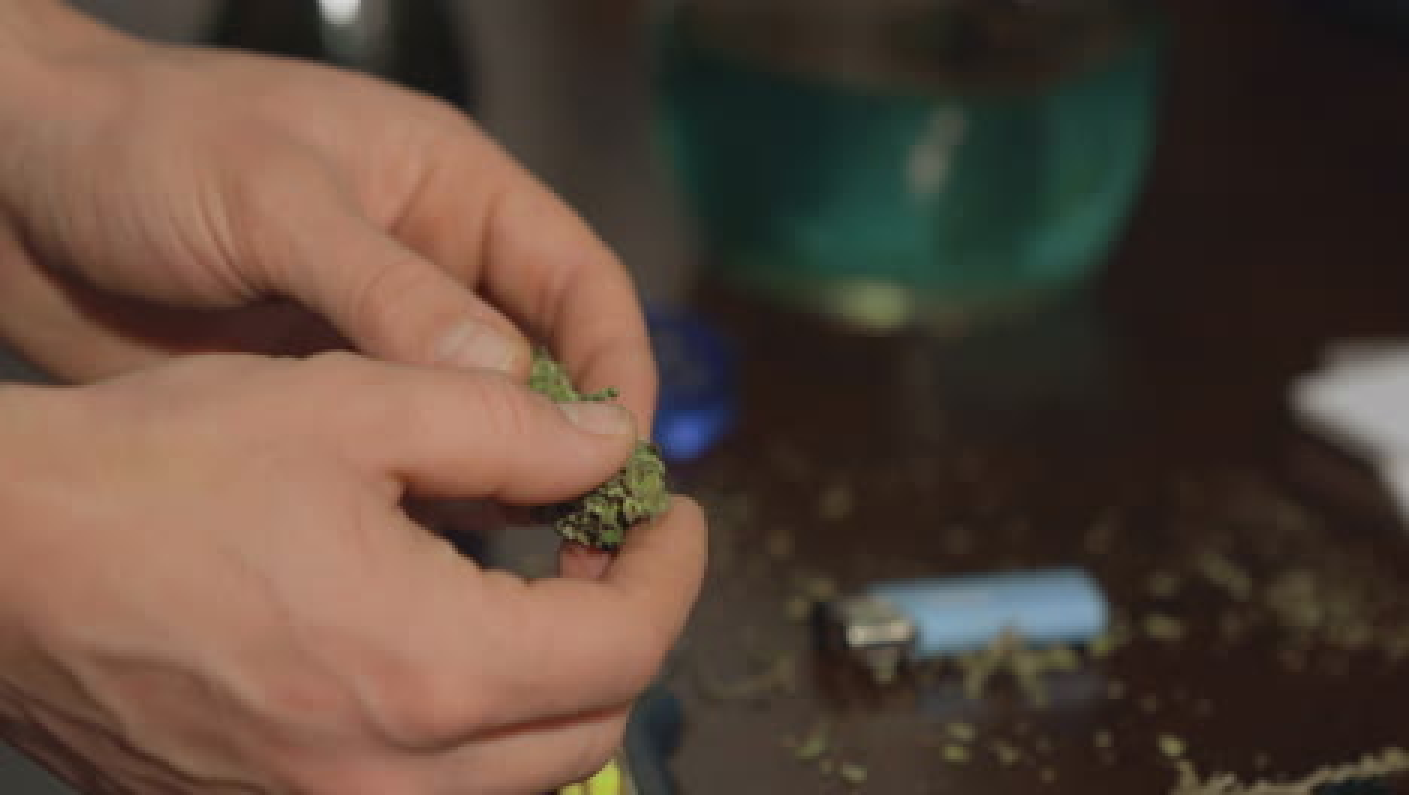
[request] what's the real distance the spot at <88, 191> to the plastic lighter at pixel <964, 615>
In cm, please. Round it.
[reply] about 25 cm
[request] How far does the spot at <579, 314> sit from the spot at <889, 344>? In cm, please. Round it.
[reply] about 21 cm
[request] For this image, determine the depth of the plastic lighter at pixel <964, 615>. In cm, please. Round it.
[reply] about 61 cm
